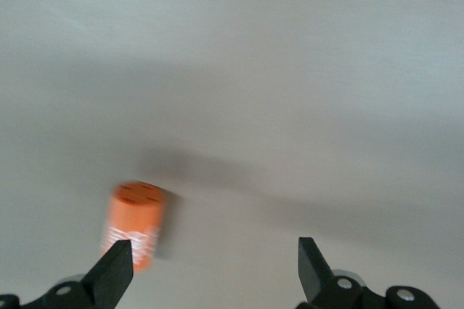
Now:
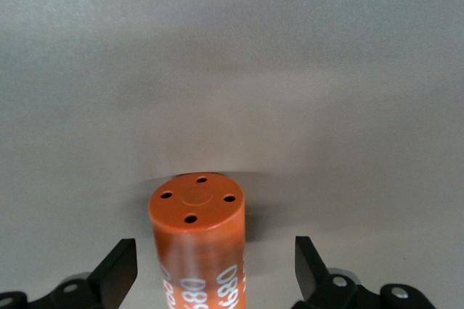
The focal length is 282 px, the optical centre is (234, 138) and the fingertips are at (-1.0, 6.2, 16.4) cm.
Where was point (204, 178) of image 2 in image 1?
[149, 187]
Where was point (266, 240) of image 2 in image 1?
[176, 239]
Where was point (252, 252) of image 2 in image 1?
[164, 243]
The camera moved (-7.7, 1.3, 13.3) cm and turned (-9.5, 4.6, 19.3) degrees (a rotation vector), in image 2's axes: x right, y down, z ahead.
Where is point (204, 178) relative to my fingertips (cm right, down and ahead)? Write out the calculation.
Match in image 1: (149, 187)
Lens distortion: small
Without the rotation = (149, 187) rotated by (9.5, -4.6, -19.3) degrees = (140, 170)
Shift in x = 140 - 204 = -64 px
Pixels from centre = 140 - 234 = -94 px
Depth = (focal length * move right - pixels from centre * move ahead) / shift = (282 * (-7.7) - (-94) * 13.3) / (-64) = (-2171.4 - (-1250.2)) / (-64) = -921.2 / (-64) = 14.4 cm
Right of the camera = (x - centre x) * depth / focal length = (204 - 234) * 14.4 / 282 = -1.5 cm
Down from the camera = (y - centre y) * depth / focal length = (178 - 138) * 14.4 / 282 = 2.0 cm
Offset = (right, down, depth) - fingertips = (-1.5, 2.0, 14.4) - (-1.0, 6.2, 16.4) = (-0.5, -4.2, -2.0) cm
If I closed now, would that point be between the fingertips? no
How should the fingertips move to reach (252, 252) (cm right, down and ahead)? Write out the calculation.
Match in image 1: (164, 243)
Lens distortion: small
Without the rotation = (164, 243) rotated by (9.5, -4.6, -19.3) degrees = (174, 215)
Shift in x = 174 - 252 = -78 px
Pixels from centre = 174 - 234 = -60 px
Depth = (focal length * move right - pixels from centre * move ahead) / shift = (282 * (-7.7) - (-60) * 13.3) / (-78) = (-2171.4 - (-798)) / (-78) = -1373.4 / (-78) = 17.6 cm
Right of the camera = (x - centre x) * depth / focal length = (252 - 234) * 17.6 / 282 = 1.1 cm
Down from the camera = (y - centre y) * depth / focal length = (252 - 138) * 17.6 / 282 = 7.1 cm
Offset = (right, down, depth) - fingertips = (1.1, 7.1, 17.6) - (-1.0, 6.2, 16.4) = (2.1, 0.9, 1.2) cm
If I closed now, would that point be between the fingertips? maybe
